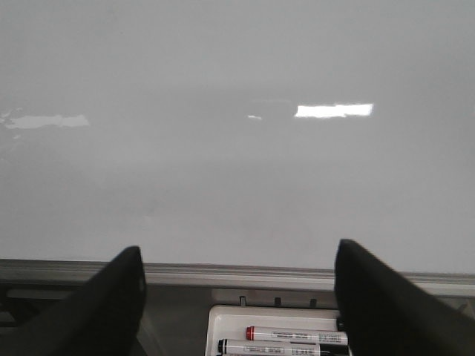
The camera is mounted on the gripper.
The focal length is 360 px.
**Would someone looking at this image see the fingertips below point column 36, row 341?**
no

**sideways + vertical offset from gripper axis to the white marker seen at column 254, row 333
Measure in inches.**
right 0.7 inches, then down 9.8 inches

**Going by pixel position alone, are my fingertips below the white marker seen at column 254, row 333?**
no

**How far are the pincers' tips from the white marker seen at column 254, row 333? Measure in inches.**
13.2 inches

